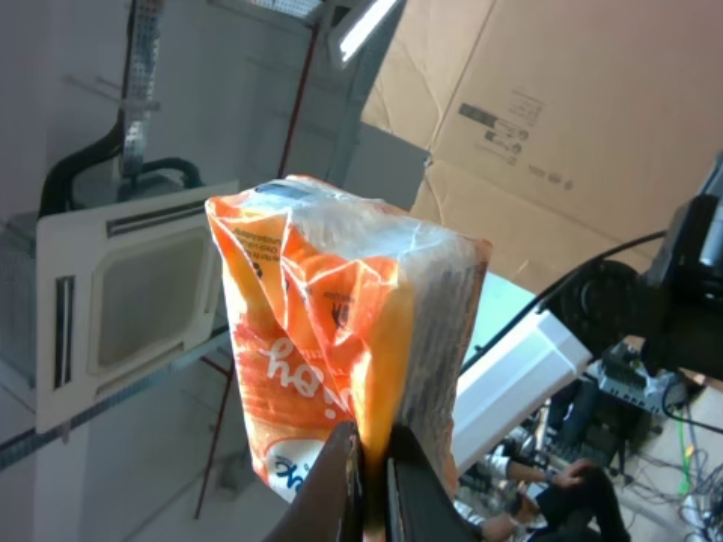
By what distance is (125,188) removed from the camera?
2.007m

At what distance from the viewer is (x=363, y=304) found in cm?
8.5

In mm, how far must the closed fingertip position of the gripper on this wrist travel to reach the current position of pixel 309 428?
19

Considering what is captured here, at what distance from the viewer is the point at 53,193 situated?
1891 mm

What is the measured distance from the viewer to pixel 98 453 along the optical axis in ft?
9.144

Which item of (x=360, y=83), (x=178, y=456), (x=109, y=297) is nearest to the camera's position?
(x=109, y=297)

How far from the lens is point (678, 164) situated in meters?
0.691

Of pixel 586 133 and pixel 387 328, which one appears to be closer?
pixel 387 328

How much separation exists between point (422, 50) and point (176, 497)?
3736 millimetres

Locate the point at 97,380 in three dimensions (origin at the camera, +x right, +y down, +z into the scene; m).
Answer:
(-1.168, 0.483, 2.198)

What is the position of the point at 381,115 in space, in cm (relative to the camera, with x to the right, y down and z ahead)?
(3.8, -28.4, 88.7)

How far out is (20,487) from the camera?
246.6 centimetres

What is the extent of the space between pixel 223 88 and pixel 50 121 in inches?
32.27

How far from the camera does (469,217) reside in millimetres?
851

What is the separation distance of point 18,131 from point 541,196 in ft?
6.325

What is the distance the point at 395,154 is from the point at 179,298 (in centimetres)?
173.7

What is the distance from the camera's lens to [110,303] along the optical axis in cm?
208.5

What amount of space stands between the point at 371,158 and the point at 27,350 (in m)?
2.285

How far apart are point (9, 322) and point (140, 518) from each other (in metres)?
1.926

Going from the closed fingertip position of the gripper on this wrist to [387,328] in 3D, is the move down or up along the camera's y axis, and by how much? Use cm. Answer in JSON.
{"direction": "up", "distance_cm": 2.5}

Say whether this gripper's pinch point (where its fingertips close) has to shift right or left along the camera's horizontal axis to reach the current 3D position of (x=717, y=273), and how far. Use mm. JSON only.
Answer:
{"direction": "right", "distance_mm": 248}

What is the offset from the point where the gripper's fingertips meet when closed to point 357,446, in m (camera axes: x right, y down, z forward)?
(-0.004, -0.005, -0.012)

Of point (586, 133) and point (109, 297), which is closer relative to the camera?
point (586, 133)

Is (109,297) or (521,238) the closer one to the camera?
(521,238)

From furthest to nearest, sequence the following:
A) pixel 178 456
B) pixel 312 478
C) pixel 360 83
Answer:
pixel 178 456, pixel 360 83, pixel 312 478

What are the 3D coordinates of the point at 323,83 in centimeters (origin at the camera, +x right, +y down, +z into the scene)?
(-23.3, -115.3, 300.3)

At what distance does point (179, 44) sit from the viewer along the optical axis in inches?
84.59
